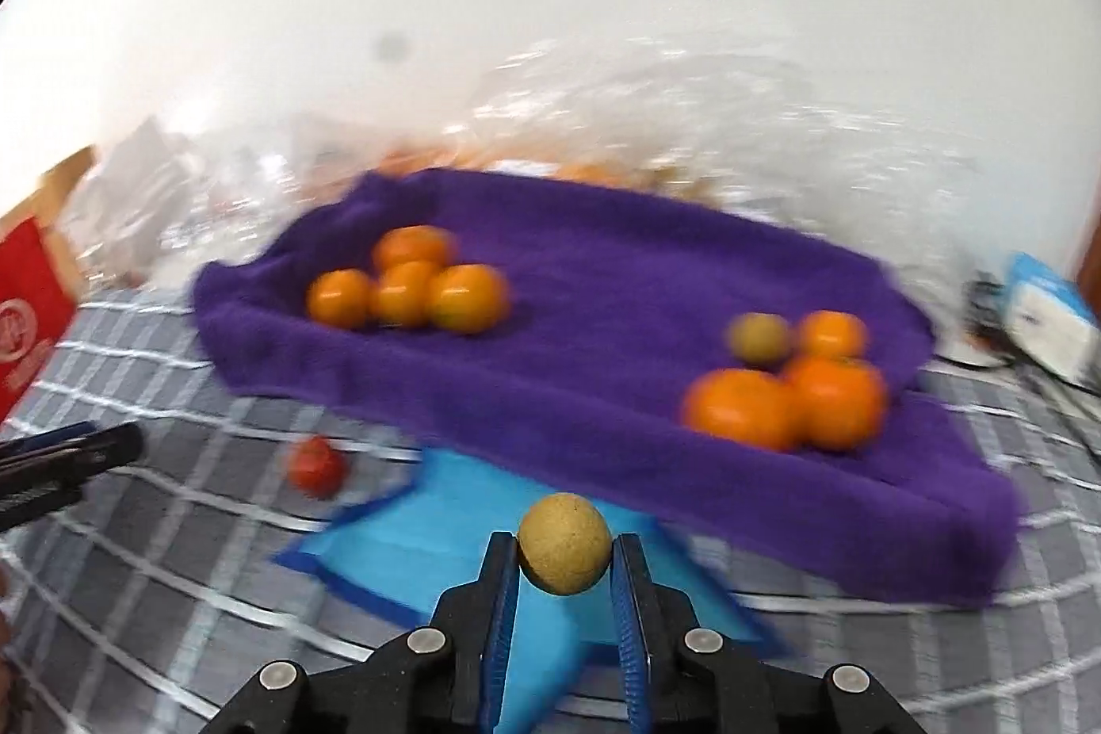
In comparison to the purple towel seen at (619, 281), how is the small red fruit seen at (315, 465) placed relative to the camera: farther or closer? Closer.
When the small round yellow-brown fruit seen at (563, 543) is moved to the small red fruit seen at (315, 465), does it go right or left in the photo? Left.
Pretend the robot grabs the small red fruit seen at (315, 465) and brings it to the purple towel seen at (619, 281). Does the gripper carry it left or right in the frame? Right.
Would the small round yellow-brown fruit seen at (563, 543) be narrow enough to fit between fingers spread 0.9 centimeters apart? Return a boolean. False
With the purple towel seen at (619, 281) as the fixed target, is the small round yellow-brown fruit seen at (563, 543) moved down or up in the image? Up.
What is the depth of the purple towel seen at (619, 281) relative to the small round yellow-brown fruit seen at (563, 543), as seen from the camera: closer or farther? Farther.
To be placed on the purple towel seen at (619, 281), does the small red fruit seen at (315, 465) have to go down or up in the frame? Up.
